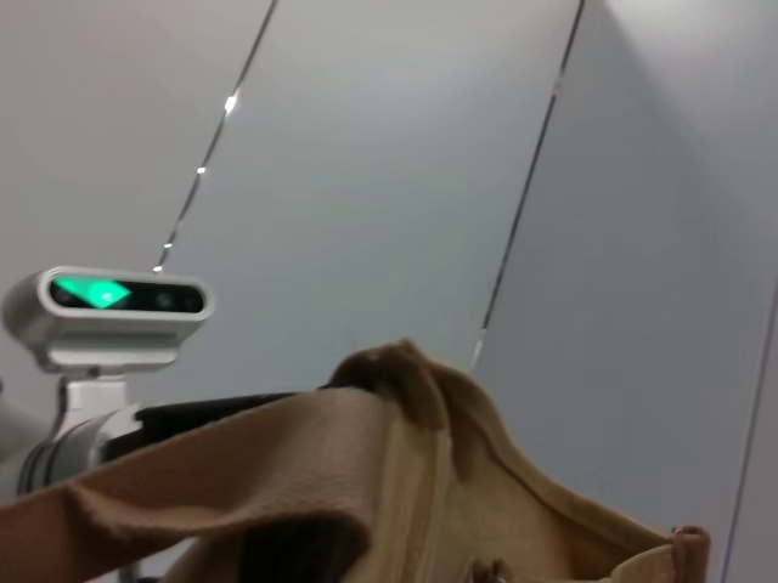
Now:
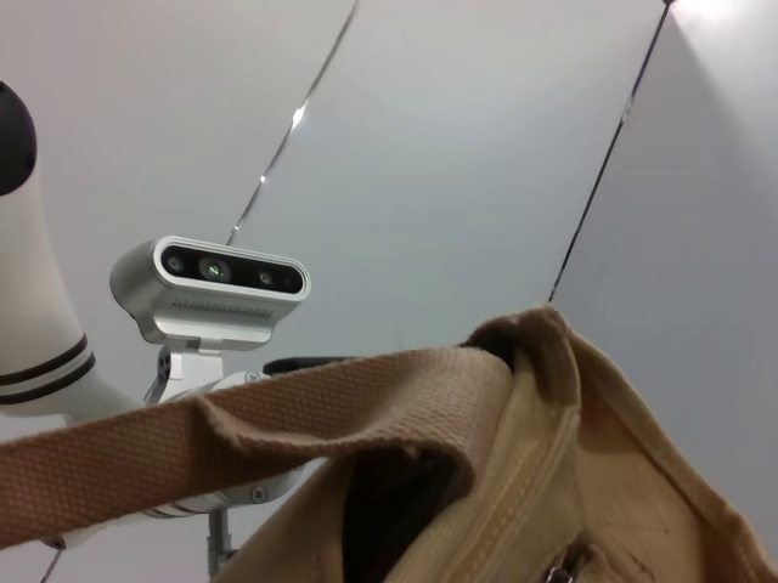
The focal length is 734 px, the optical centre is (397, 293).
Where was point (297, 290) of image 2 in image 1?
[199, 310]
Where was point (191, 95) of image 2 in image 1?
[112, 101]
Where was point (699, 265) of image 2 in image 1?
[631, 237]
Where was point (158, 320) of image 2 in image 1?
[54, 350]
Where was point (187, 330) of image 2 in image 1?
[86, 358]
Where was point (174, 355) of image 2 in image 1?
[72, 385]
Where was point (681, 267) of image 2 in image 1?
[615, 240]
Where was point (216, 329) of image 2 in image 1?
[117, 354]
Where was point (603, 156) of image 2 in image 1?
[538, 133]
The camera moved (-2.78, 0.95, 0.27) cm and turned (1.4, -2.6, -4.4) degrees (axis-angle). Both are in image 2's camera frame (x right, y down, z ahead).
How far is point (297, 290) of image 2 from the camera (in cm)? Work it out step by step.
Match in image 1: (199, 310)
Lens distortion: small
Without the rotation = (199, 310) rotated by (-1.4, 2.6, 4.4) degrees = (233, 314)
Disparity in x = 233 - 297 = -64 px
Pixels from centre = 233 - 397 = -164 px
Depth = (focal length * move right - pixels from centre * move ahead) / disparity = (734 * (-2.78) - (-164) * 0.27) / (-64) = (-2040.52 - (-44.28)) / (-64) = -1996.24 / (-64) = 31.2 cm
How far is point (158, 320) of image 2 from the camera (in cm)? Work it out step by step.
Match in image 1: (54, 350)
Lens distortion: small
Without the rotation = (54, 350) rotated by (-1.4, 2.6, 4.4) degrees = (89, 342)
Disparity in x = 89 - 158 = -69 px
Pixels from centre = 89 - 397 = -308 px
Depth = (focal length * move right - pixels from centre * move ahead) / disparity = (734 * (-2.78) - (-308) * 0.27) / (-69) = (-2040.52 - (-83.16)) / (-69) = -1957.36 / (-69) = 28.4 cm
